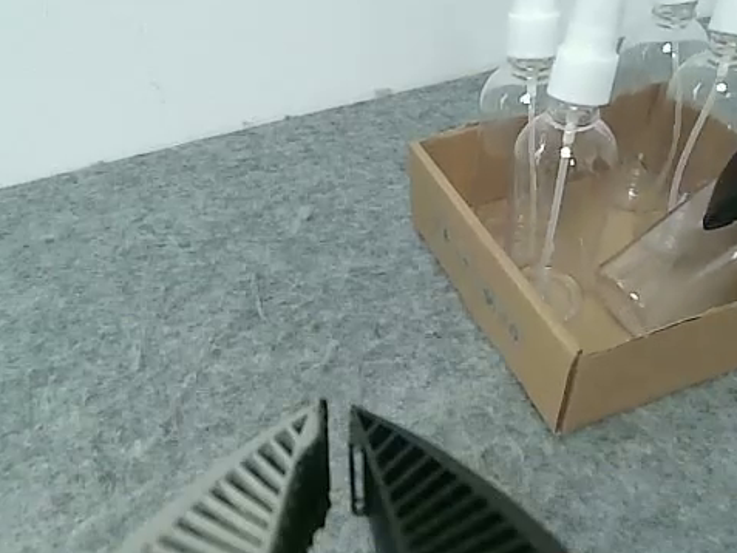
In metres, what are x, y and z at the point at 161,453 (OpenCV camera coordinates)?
(-0.083, 0.071, 0.281)

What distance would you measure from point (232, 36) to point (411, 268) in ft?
0.716

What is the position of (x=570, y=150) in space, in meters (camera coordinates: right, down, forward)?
(0.084, -0.052, 0.289)

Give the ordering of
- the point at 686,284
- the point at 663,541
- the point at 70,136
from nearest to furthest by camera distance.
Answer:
the point at 663,541
the point at 686,284
the point at 70,136

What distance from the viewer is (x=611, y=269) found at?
13.20 inches

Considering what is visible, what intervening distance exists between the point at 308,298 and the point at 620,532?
17.7 centimetres

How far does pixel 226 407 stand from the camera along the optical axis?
0.972ft

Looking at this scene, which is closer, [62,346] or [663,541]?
[663,541]

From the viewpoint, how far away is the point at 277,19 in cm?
47.2

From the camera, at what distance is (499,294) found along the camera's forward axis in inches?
11.26

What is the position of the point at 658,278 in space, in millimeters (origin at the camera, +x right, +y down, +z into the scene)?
(135, 1, 319)

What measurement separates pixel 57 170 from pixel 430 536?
0.446 meters

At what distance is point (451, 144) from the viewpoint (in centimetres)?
36.5

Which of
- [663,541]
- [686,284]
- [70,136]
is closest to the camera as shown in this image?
[663,541]

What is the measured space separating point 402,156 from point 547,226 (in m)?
0.145

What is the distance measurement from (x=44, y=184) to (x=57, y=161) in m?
0.033

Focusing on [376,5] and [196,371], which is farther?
[376,5]

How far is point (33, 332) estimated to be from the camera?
340 millimetres

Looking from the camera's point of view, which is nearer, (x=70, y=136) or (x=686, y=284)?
(x=686, y=284)

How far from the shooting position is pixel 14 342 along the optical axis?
0.337 metres

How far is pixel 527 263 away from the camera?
13.28 inches

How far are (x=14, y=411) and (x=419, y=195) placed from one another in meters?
0.211

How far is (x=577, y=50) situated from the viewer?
268 mm
